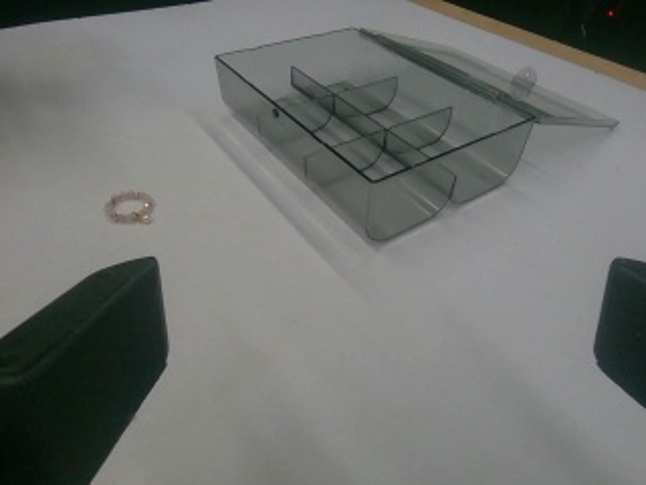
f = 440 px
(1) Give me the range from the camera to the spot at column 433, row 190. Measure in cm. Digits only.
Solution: 23.5
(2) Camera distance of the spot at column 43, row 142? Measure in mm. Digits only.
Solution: 310
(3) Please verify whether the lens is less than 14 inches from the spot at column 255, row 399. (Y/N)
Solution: Y
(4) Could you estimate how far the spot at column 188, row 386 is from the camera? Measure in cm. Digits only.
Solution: 17.7
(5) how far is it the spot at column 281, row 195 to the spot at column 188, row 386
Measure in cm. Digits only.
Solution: 13.1
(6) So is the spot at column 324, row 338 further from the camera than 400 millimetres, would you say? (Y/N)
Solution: N
